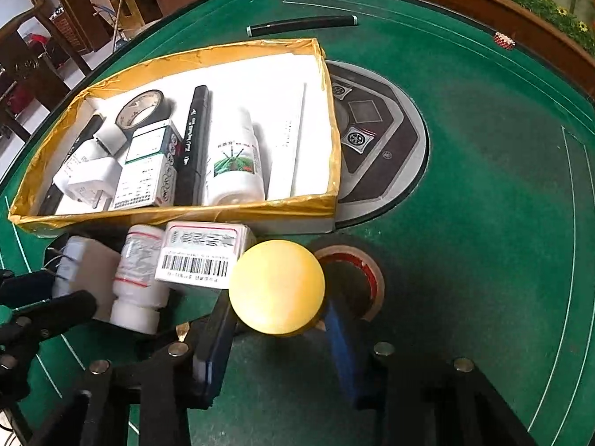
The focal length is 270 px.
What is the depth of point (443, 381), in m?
0.06
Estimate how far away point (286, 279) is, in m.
0.10
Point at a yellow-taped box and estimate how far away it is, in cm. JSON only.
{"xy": [307, 212], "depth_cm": 13.4}
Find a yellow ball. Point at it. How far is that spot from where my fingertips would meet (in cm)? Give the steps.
Where the fingertips would meet: pixel (283, 300), depth ~ 12.9 cm
Yellow ball: pixel (275, 290), depth ~ 10.4 cm
Ahead = object depth - fingertip depth = 10.4 - 12.9 = -2.5 cm
Right of the fingertips ~ -0.3 cm
Down from the fingertips ~ -1.1 cm
Distance = sqrt(ahead**2 + right**2 + down**2) = sqrt((-2.5)**2 + (-0.3)**2 + (-1.1)**2) = 2.7 cm
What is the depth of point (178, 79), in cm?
24.6
